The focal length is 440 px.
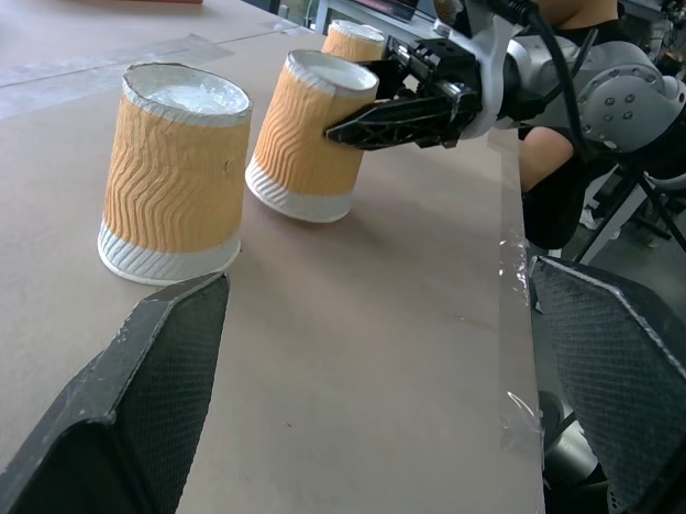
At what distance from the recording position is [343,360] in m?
0.20

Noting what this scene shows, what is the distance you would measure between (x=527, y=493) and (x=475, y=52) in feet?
0.81

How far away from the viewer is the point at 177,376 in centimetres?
7.1

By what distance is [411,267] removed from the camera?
0.28 metres

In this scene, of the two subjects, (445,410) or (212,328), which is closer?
(212,328)

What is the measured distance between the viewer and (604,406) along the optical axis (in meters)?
0.07

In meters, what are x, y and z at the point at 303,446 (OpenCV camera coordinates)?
(-0.015, 0.071, 0.161)

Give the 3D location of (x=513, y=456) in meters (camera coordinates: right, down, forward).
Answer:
(0.076, 0.088, 0.190)

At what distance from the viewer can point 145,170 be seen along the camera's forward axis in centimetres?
18.2

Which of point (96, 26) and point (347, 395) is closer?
point (347, 395)

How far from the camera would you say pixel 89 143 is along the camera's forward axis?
0.28 m

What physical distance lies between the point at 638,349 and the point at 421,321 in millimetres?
178

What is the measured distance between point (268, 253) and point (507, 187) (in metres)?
0.29

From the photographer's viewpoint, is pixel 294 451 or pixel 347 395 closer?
pixel 294 451

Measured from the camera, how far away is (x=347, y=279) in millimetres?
249

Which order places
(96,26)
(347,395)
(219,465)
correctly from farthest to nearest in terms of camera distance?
(96,26) → (347,395) → (219,465)

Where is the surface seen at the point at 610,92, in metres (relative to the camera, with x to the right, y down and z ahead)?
(0.188, -0.116, 0.303)

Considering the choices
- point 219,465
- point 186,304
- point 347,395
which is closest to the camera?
point 186,304

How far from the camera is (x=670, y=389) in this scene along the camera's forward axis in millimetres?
60

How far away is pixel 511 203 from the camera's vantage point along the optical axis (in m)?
0.41

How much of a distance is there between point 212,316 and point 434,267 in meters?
0.22

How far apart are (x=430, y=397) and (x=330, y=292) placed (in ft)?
0.24

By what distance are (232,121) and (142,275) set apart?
0.271 feet
